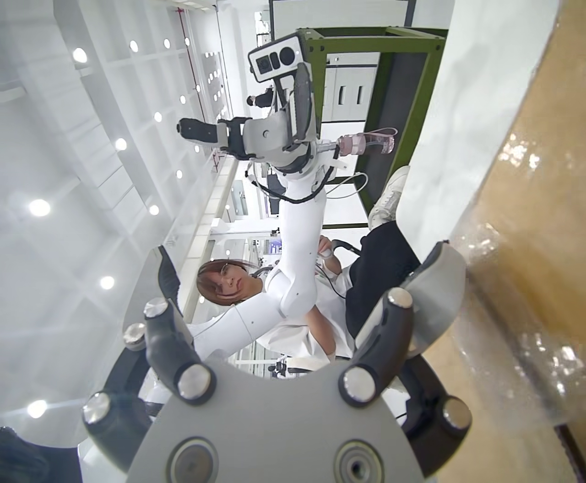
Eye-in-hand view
Is the point at (407, 331) farther from the camera than the point at (148, 185)?
Answer:
no
Is the point at (140, 351) nearer to the camera than the point at (123, 45), or the other way round?
Answer:
the point at (140, 351)
Which is closest to the camera between the point at (309, 147) and the point at (301, 281)?
Answer:
the point at (309, 147)
Q: distance between the point at (407, 331) and the point at (101, 18), in centimeters?
Answer:
577.2 centimeters
Along the viewing direction, how far away is the point at (101, 18), in centimeters?
Answer:
326.9 centimeters
